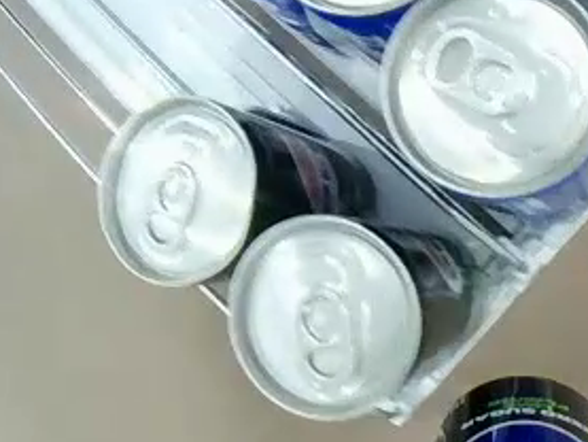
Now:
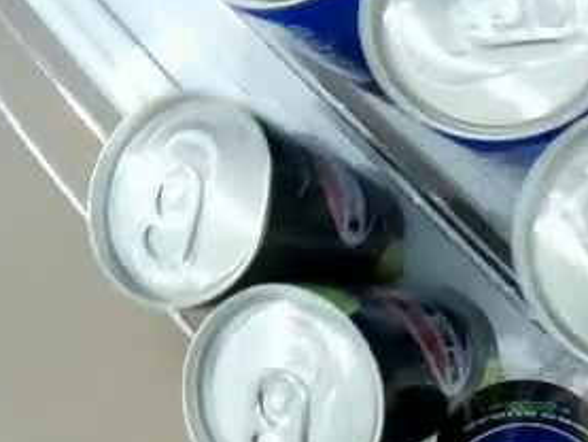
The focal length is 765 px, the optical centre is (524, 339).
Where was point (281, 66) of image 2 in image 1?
[238, 26]
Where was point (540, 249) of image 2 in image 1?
[402, 101]
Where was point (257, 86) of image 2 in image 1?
[218, 44]
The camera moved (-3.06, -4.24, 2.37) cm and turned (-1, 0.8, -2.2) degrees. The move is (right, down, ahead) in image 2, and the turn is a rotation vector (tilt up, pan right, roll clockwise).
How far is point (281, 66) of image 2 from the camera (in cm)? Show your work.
In image 1: (238, 26)
Lens distortion: too large to triangulate
Depth: about 27.8 cm
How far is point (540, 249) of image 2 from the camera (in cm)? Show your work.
In image 1: (402, 101)
Lens distortion: too large to triangulate
Depth: about 14.2 cm
